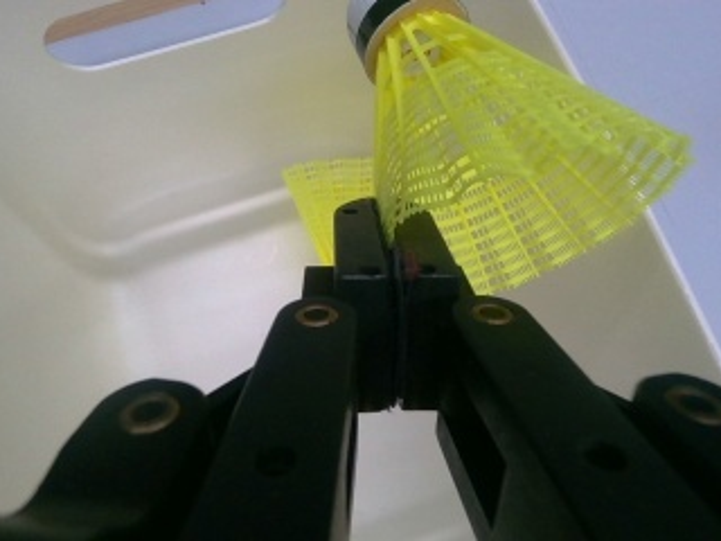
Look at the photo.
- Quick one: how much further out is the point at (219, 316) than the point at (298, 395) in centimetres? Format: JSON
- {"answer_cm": 18.1}
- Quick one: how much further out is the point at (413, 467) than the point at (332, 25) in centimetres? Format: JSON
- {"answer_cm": 3.7}
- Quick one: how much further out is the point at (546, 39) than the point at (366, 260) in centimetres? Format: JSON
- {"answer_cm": 20.4}
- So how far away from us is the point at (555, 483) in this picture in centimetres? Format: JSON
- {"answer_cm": 5.1}
